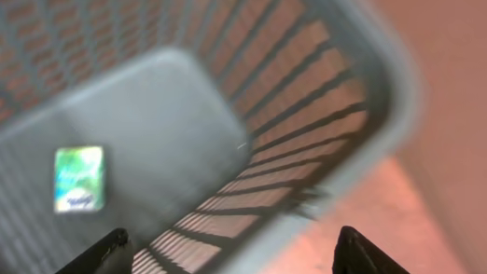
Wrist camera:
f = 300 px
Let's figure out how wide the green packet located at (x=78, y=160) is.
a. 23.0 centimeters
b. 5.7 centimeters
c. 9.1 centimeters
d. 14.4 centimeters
b

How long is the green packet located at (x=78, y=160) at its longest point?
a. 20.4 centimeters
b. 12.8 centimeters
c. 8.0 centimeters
c

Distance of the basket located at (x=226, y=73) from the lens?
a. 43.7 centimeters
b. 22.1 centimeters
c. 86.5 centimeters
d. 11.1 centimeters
a

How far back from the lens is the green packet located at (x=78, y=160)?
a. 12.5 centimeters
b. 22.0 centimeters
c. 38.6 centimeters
c

